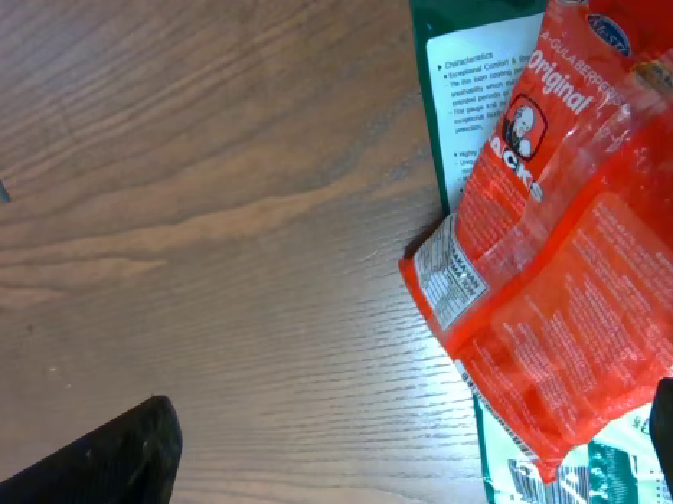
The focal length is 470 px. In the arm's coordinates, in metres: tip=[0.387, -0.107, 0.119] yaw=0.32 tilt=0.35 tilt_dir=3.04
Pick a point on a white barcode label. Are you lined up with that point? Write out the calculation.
White barcode label: at (451, 281)
Going straight down, the gripper lands at: (469, 304)
Error right in the image ≈ -0.008 m
Error up in the image ≈ 0.006 m
Image right, in the arm's axes = (cos(yaw), sin(yaw)) = (cos(0.32), sin(0.32)) = (0.949, 0.315)
Image up, in the arm's axes = (-sin(yaw), cos(yaw)) = (-0.315, 0.949)
Move = error right × image right + error up × image up = -0.008 × (0.949, 0.315) + 0.006 × (-0.315, 0.949) = (-0.009, 0.003) m
Goal = tip + move = (0.387, -0.107) + (-0.009, 0.003) = (0.378, -0.104) m
Distance to move = √((-0.009)² + 0.003²) = 0.009 m
Lined up (within 0.02 m)? 0.009 < 0.02, so yes
